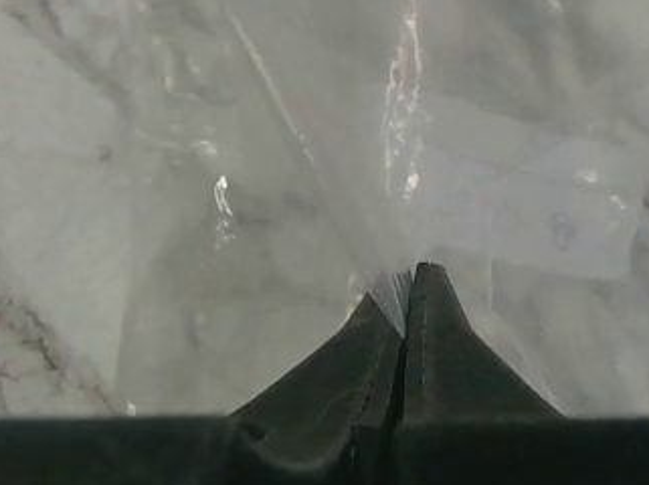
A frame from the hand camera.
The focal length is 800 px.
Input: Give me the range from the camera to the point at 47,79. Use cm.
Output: 31.1cm or so.
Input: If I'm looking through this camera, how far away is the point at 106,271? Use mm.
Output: Depth: 297mm.
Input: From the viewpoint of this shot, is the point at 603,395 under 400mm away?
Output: Yep
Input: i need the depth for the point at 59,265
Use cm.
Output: Depth: 30.0cm.
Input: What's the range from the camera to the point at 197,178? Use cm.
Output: About 29.5cm.
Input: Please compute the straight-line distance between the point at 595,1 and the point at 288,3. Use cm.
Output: About 10.8cm.
